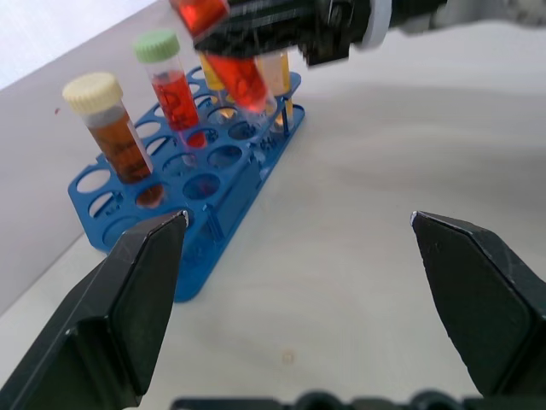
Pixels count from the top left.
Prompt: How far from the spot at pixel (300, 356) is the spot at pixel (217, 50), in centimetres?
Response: Roughly 19.5 cm.

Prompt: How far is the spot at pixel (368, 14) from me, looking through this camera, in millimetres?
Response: Roughly 191 mm.

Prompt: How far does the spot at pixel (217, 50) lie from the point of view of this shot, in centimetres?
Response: Roughly 21.2 cm.

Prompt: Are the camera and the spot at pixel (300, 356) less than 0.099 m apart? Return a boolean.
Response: False

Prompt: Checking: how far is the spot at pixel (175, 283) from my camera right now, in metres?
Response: Roughly 0.092 m.

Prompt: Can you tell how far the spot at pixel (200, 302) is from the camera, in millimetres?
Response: Roughly 238 mm.

